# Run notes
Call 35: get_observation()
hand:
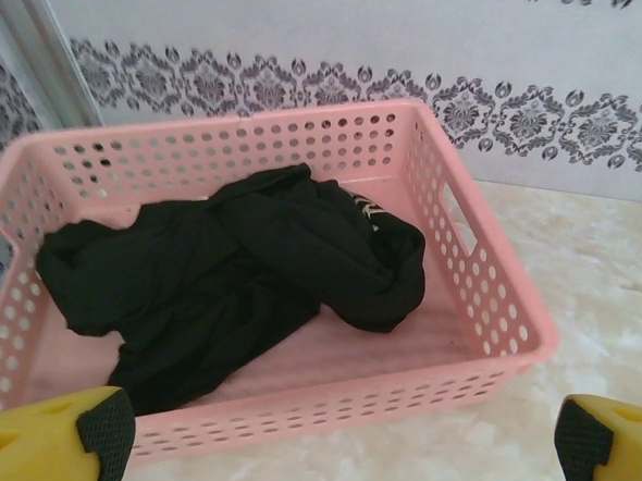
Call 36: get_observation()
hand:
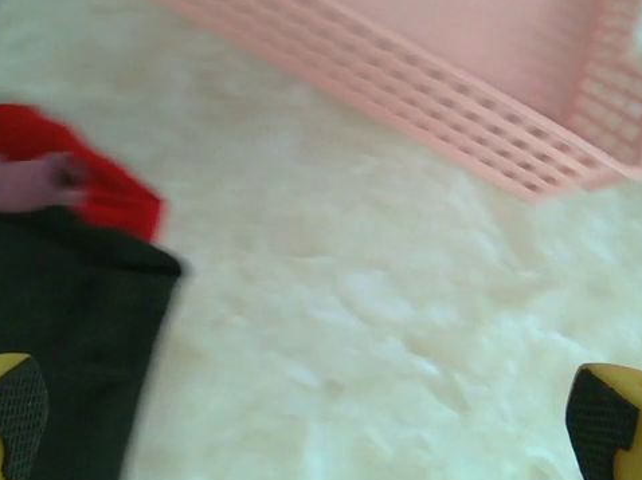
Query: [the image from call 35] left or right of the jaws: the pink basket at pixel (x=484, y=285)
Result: Right.
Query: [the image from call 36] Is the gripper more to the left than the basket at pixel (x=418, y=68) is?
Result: Yep.
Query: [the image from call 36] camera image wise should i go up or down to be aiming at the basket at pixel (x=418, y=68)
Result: Up.
